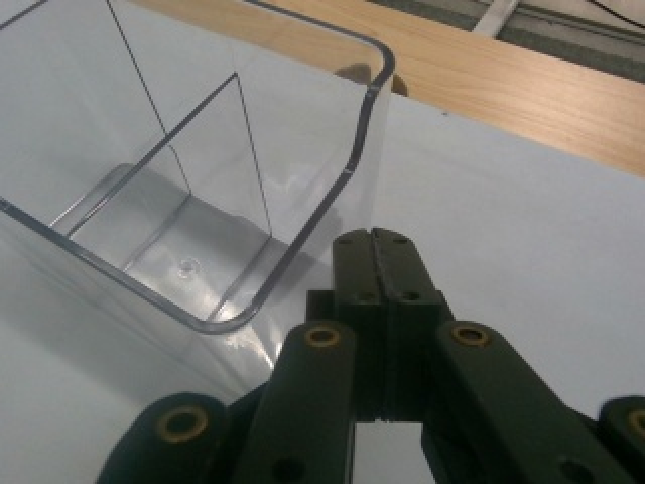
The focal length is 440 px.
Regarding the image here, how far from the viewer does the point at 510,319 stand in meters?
0.160

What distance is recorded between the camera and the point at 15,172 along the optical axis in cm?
19.8

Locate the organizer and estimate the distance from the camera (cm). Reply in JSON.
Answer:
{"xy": [154, 172], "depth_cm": 19.9}

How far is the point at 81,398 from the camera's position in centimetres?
14.9

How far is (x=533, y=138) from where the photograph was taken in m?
0.233

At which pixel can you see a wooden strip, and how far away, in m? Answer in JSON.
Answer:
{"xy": [587, 99], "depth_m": 0.247}

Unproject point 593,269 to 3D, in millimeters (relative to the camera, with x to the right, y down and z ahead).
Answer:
(107, 11, 170)

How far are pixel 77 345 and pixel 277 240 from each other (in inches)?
3.25

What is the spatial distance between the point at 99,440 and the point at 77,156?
0.128 meters

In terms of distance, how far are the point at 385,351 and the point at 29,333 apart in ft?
0.477

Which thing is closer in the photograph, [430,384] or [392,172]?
[430,384]

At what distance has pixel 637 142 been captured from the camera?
9.11 inches

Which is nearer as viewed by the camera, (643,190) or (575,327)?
(575,327)

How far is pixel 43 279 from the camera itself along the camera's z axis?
0.565ft

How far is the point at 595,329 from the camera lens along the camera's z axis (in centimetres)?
15.7

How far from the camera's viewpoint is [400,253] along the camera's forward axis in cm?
9.7

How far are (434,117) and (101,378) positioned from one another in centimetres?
18.1

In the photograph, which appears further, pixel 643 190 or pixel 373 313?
pixel 643 190

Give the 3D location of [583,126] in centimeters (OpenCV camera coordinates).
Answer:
(14.4, -6.4, 23.7)
